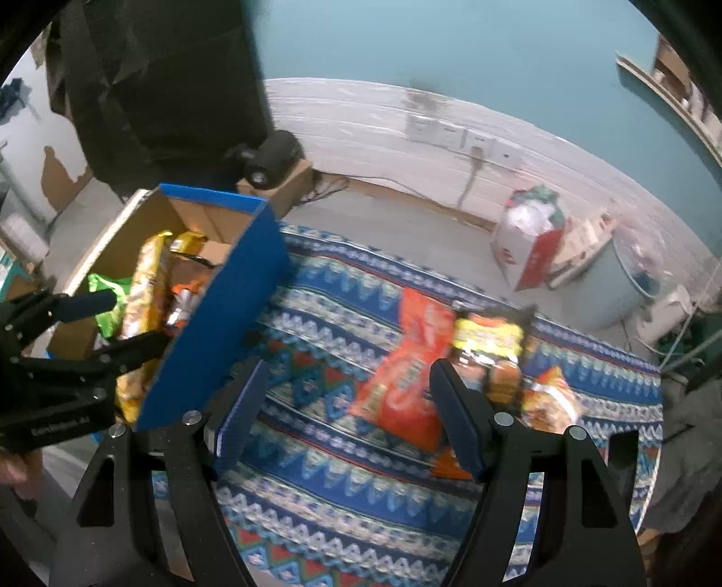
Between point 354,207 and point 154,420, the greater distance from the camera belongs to point 354,207.
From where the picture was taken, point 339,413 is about 26.6 cm away.
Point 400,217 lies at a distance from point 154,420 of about 86.7 cm.
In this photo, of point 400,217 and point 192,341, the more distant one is point 400,217.
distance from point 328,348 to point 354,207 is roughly 72.7 cm
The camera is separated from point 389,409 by 24.6 cm.
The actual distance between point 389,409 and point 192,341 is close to 19.1 cm.
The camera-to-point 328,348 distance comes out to 29.3 cm.
